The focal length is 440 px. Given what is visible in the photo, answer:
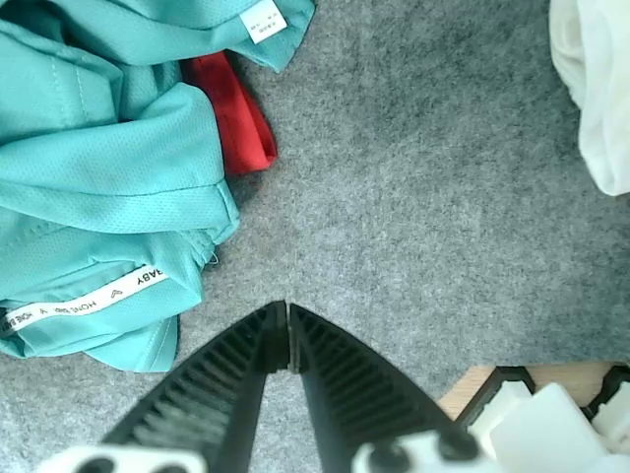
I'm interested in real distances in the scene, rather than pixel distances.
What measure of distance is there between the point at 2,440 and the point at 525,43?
13.83 inches

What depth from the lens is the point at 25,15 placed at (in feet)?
0.459

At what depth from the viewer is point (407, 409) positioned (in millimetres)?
89

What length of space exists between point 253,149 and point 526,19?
12.0 centimetres

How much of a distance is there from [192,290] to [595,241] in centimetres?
18.1

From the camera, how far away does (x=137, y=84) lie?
0.527 feet

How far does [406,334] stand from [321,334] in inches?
4.48

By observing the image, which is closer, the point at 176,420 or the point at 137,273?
the point at 176,420

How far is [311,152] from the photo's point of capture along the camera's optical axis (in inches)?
7.86

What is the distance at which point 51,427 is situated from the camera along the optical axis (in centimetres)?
26.3

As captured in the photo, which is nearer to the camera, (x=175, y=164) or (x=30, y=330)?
(x=175, y=164)

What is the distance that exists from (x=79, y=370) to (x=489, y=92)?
0.832 feet

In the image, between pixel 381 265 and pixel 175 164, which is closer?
pixel 175 164

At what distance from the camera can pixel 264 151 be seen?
0.188 m

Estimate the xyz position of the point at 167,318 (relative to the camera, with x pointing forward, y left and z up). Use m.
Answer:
(0.224, 0.073, -0.041)

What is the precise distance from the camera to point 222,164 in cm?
19.2

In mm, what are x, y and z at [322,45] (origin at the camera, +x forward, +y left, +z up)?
(186, -4, 80)

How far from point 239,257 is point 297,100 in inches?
3.17

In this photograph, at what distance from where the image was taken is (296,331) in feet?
0.401

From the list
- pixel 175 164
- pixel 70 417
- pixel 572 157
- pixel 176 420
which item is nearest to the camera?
pixel 176 420

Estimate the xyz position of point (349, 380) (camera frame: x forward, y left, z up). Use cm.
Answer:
(9.9, -0.8, -3.2)

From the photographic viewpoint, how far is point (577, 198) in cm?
19.4

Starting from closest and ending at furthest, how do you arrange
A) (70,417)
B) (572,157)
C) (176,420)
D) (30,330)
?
1. (176,420)
2. (572,157)
3. (30,330)
4. (70,417)
